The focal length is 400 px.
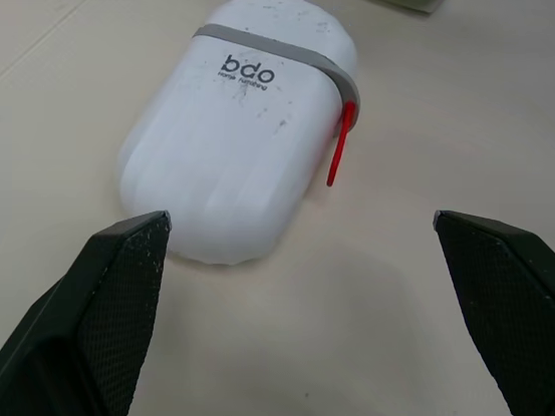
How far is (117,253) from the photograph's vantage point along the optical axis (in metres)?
0.071

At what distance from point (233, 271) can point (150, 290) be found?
5.1cm

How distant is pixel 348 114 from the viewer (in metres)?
0.147

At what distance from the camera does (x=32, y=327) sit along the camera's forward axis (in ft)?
0.190

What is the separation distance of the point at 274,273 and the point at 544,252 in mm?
81

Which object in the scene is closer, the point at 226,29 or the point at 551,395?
the point at 551,395

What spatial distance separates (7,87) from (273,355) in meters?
0.184

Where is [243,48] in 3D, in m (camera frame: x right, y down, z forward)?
(-0.013, -0.059, 0.144)

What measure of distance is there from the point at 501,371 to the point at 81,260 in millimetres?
81

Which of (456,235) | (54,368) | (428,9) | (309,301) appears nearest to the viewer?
(54,368)

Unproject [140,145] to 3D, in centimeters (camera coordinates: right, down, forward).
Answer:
(-4.5, -2.1, 12.8)

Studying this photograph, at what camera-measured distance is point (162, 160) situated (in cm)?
12.4

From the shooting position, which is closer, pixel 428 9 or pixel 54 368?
pixel 54 368

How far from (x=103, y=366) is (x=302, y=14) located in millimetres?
137

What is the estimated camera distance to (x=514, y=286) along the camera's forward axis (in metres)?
0.071

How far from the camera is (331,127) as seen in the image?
0.143 m

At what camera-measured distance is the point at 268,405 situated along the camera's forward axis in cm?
11.1

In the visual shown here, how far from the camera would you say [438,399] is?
9.3 cm

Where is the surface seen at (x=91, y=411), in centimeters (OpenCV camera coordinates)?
(-3.1, 3.4, 6.4)

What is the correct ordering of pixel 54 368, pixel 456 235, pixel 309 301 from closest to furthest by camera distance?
pixel 54 368 < pixel 456 235 < pixel 309 301

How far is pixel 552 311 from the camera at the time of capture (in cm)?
6.3

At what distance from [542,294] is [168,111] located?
0.117m

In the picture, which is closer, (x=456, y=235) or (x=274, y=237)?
(x=456, y=235)
